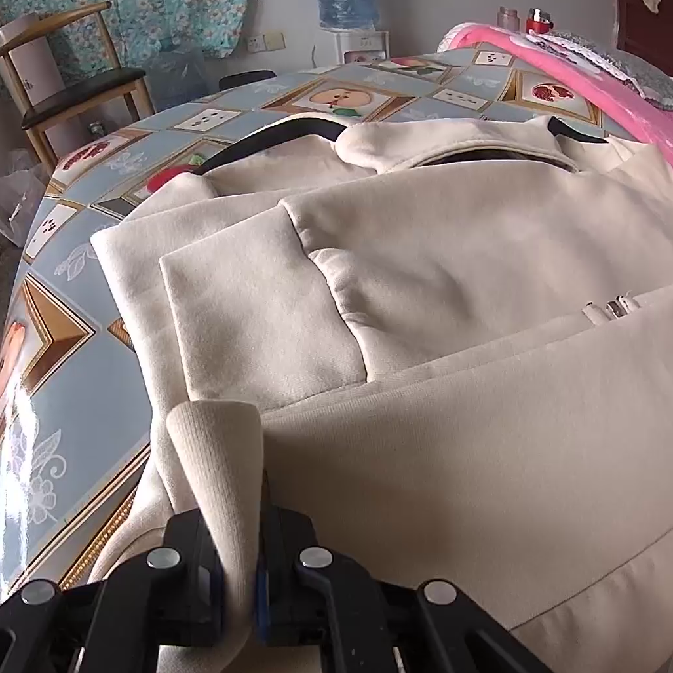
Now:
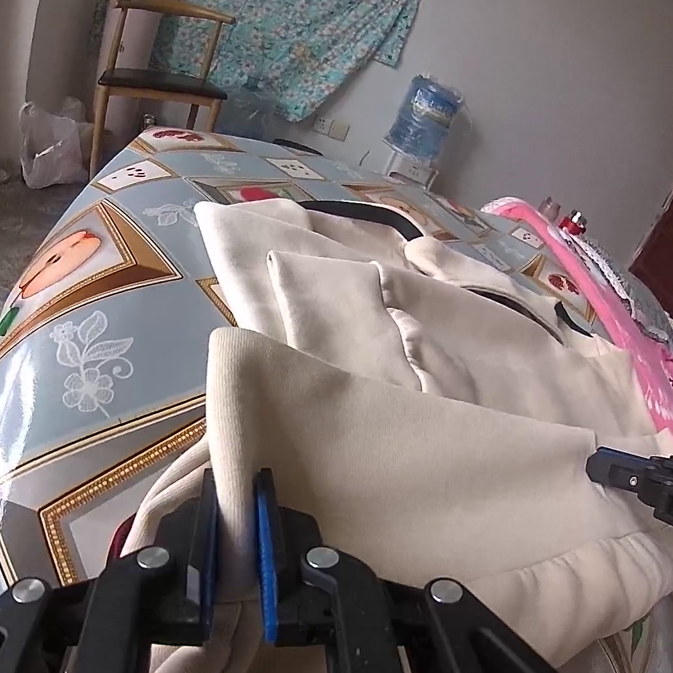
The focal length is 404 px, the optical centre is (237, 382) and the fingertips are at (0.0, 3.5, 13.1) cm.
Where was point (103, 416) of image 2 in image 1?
[53, 521]
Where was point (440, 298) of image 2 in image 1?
[385, 199]
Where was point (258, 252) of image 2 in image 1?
[155, 263]
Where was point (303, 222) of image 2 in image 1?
[202, 193]
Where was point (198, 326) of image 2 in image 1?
[120, 382]
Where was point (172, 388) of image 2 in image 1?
[100, 469]
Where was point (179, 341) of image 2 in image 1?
[99, 411]
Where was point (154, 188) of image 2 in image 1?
[64, 235]
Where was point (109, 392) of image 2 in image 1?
[52, 496]
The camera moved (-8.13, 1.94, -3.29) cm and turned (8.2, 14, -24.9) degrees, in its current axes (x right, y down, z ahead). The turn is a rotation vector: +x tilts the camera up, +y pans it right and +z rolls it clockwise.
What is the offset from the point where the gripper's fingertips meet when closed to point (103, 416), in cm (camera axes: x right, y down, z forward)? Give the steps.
In image 1: (53, 521)
Lens distortion: too large to triangulate
Depth by eye ~ 15.3 cm
Right of the camera ~ -5.3 cm
Down from the camera ~ 1.3 cm
From the fingertips = (right, down, depth) - fingertips = (-5.3, 1.3, 15.3) - (0.0, 3.5, 13.1) = (-5.3, -2.2, 2.2) cm
Between the fingers? no
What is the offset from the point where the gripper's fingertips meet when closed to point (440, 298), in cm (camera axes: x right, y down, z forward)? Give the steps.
In image 1: (385, 199)
Lens distortion: large, but it has little effect on this depth
Without the rotation = (385, 199) rotated by (-8.2, -14, 24.9) degrees = (323, 323)
Shift in x = 323 - 440 = -117 px
Pixels from centre = 323 - 237 = 86 px
Depth = (focal length * move right - pixels from centre * move ahead) / shift = (404 * (-8.13) - 86 * (-3.29)) / (-117) = (-3284.52 - (-282.94)) / (-117) = -3001.58 / (-117) = 25.7 cm
Right of the camera ~ 14.4 cm
Down from the camera ~ -6.0 cm
From the fingertips = (right, down, depth) - fingertips = (14.4, -6.0, 25.7) - (0.0, 3.5, 13.1) = (14.4, -9.5, 12.6) cm
Between the fingers? no
